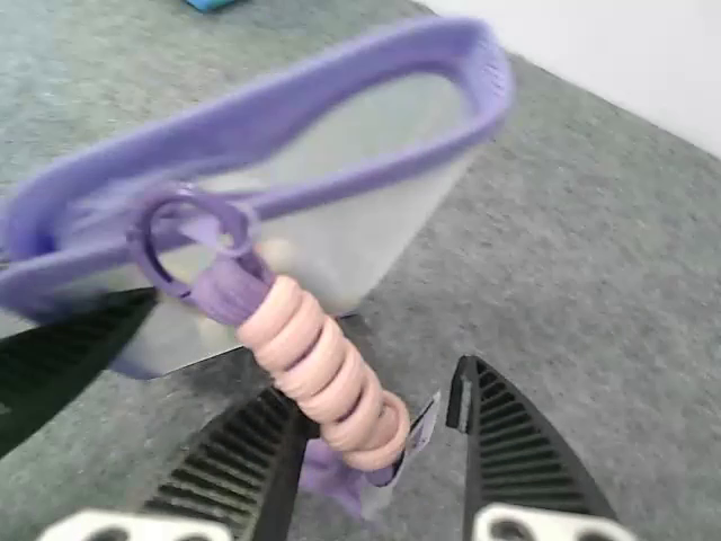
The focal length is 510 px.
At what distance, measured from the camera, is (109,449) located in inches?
10.27

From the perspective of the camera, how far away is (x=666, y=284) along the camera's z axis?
0.333m

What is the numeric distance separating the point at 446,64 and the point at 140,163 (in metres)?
0.079

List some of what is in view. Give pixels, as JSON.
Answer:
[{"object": "purple ring", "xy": [186, 237]}]

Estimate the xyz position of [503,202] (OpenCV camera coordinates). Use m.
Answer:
(0.092, -0.048, 0.355)

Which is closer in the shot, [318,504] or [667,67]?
[318,504]

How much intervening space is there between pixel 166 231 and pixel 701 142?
426mm

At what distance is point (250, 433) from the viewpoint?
89 millimetres

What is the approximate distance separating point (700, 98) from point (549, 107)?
0.375ft

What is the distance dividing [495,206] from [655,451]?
17.6 cm

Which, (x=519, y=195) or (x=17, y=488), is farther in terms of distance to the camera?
(x=519, y=195)

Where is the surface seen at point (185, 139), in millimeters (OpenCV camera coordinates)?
(-38, -27, 105)

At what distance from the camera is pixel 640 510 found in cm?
26.5

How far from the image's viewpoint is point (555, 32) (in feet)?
1.403

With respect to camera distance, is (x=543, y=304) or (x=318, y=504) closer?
(x=318, y=504)

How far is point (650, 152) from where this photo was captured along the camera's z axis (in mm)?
388

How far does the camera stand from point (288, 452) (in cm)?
9.3

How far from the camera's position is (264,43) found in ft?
1.359
